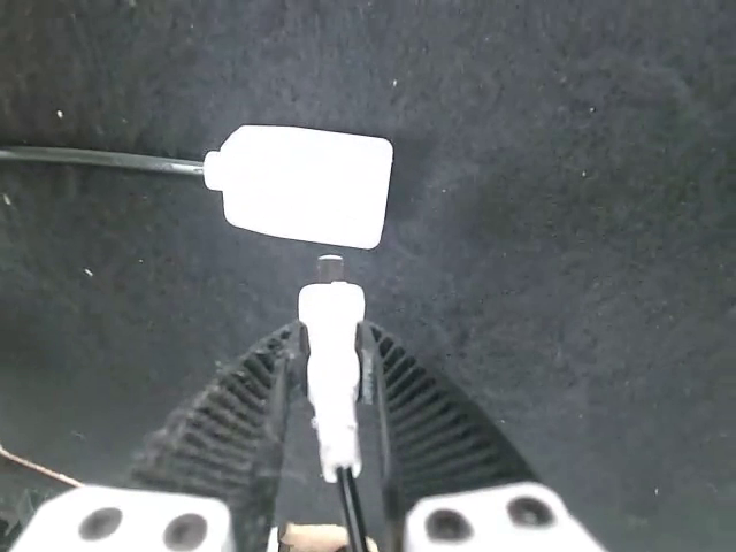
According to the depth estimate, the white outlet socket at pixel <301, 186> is 15 cm from the camera.
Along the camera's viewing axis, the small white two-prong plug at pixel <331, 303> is 13 cm out.
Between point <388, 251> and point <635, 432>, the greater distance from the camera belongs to point <635, 432>.
